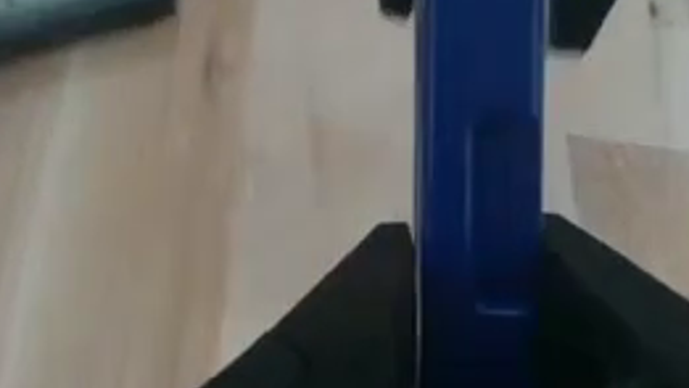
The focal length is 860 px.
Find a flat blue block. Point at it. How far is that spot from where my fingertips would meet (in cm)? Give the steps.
Where the fingertips would meet: pixel (474, 249), depth ≈ 11.0 cm
Flat blue block: pixel (489, 183), depth ≈ 9.5 cm
Ahead = object depth − fingertip depth = 9.5 − 11.0 = -1.5 cm
Right of the fingertips ≈ 0.0 cm
Down from the fingertips ≈ -1.0 cm
Distance = √(ahead² + right² + down²) = √((-1.5)² + 0.0² + (-1.0)²) = 1.8 cm
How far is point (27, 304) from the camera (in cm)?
18.0
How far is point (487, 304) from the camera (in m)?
0.094
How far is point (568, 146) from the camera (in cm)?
23.3
